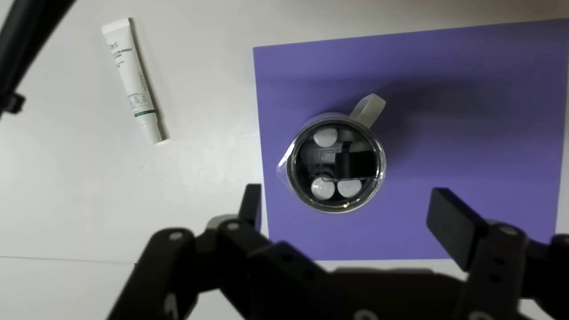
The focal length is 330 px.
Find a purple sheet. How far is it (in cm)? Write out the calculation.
Location: (469, 82)
Edge pixels: (410, 32), (430, 258)
Size in the image = √((430 - 410)² + (258 - 32)²) = 227 px
Actual size ≈ 26.1 cm
Depth = focal length · actual size / size in the image = 330 · 26.1 / 227 = 37.9 cm
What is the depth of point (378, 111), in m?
0.286
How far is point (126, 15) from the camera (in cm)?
37.2
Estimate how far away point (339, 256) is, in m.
0.405
